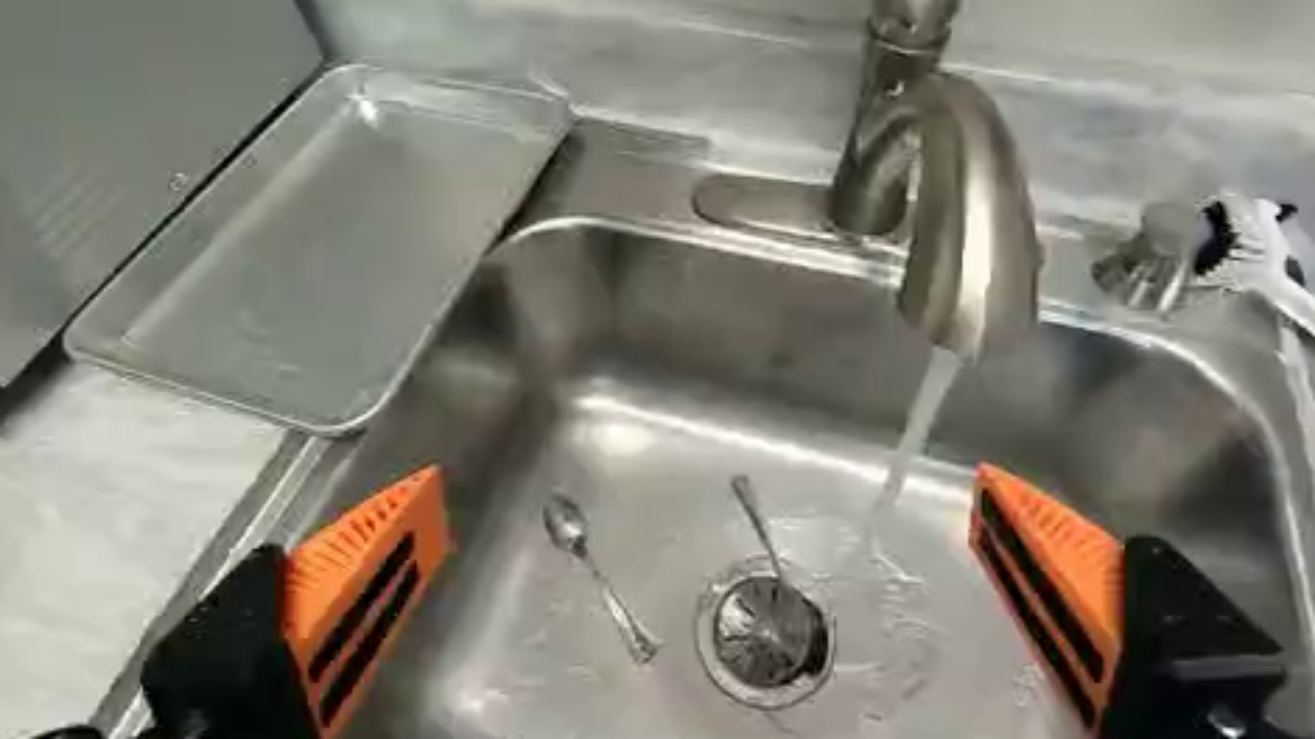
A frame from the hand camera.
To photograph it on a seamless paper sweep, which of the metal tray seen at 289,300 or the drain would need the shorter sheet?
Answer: The drain
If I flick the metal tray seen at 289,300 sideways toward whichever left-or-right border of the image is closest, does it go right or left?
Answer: Left
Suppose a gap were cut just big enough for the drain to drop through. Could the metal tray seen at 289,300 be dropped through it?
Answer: No
